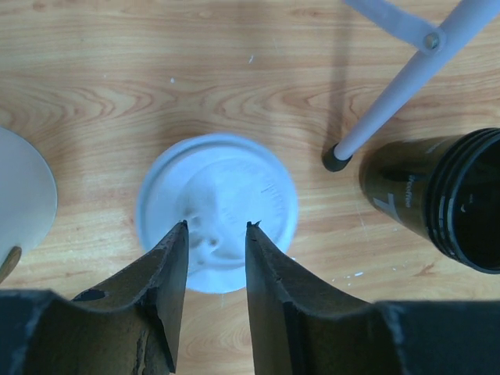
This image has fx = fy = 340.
Input: What distance along the pointing axis separates the jaws from the lid at [219, 195], in cm? Just the number.
Output: 2.5
Input: Please check if the fingers are aligned to the lid at [219, 195] within 2 cm. True or false?
Output: True.
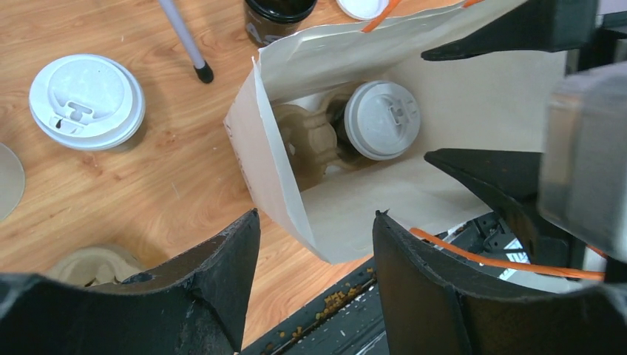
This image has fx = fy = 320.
Input: What distance along the pointing axis separates the jaws from the unlidded black cup at [279, 15], in cm? Just the number.
Output: 27.3
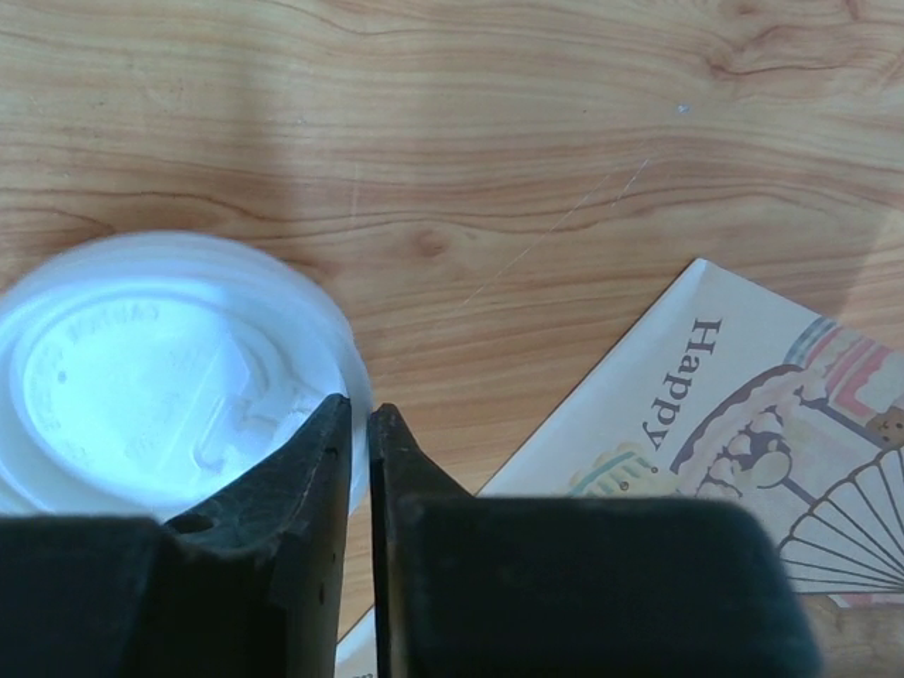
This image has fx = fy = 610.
Input: What distance along the pointing axis separates the jaws from the top lid at [144, 382], in cm? Just the number.
Output: 0.6
